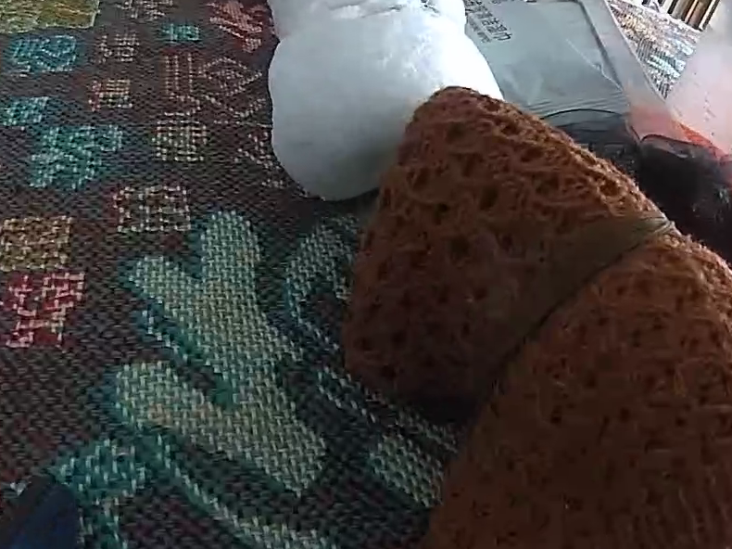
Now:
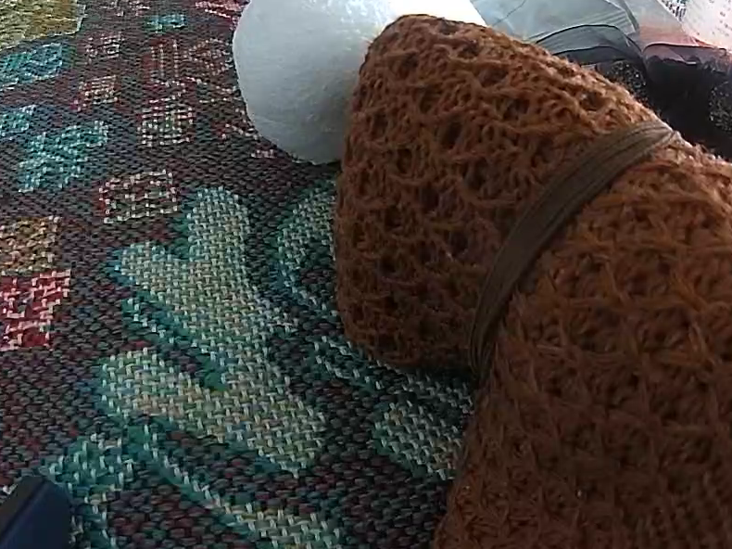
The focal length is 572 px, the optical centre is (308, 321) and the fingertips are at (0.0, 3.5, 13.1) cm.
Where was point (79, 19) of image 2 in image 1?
[93, 14]
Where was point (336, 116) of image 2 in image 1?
[364, 162]
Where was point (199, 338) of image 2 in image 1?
[212, 358]
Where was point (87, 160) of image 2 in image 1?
[101, 164]
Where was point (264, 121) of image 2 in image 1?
[290, 156]
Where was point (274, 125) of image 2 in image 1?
[300, 161]
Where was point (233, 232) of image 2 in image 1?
[244, 257]
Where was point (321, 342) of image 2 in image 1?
[323, 373]
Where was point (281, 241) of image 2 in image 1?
[288, 272]
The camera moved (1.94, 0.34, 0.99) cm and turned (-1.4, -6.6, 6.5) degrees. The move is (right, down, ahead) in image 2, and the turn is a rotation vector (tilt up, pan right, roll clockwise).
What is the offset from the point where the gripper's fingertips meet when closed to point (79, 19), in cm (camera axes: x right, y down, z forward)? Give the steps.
Same point in image 1: (93, 14)
Lens distortion: large, but it has little effect on this depth
With the camera's turn undone = (93, 14) rotated by (1.4, 6.6, -6.5) degrees = (130, 30)
Disparity in x = 130 − 79 = 51 px
Pixels from centre = 130 − 308 = -178 px
Depth = (focal length × move right − pixels from centre × move ahead) ÷ disparity = (572 × 1.94 − (-178) × 0.99) ÷ 51 = (1109.68 − (-176.22)) ÷ 51 = 1285.9 ÷ 51 = 25.2 cm
Right of the camera ≈ -12.0 cm
Down from the camera ≈ -15.7 cm
From the fingertips = (right, down, depth) − fingertips = (-12.0, -15.7, 25.2) − (0.0, 3.5, 13.1) = (-12.0, -19.2, 12.1) cm
Is that point where the fingertips would close? no
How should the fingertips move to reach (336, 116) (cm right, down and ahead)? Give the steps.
Same point in image 1: (364, 162)
Lens distortion: small
With the camera's turn undone = (364, 162) rotated by (1.4, 6.6, -6.5) degrees = (412, 135)
Disparity in x = 412 − 336 = 76 px
Pixels from centre = 412 − 308 = 104 px
Depth = (focal length × move right − pixels from centre × move ahead) ÷ disparity = (572 × 1.94 − 104 × 0.99) ÷ 76 = (1109.68 − 102.96) ÷ 76 = 1006.72 ÷ 76 = 13.2 cm
Right of the camera ≈ 0.7 cm
Down from the camera ≈ -5.0 cm
From the fingertips = (right, down, depth) − fingertips = (0.7, -5.0, 13.2) − (0.0, 3.5, 13.1) = (0.7, -8.5, 0.1) cm
Is that point where the fingertips would close? no
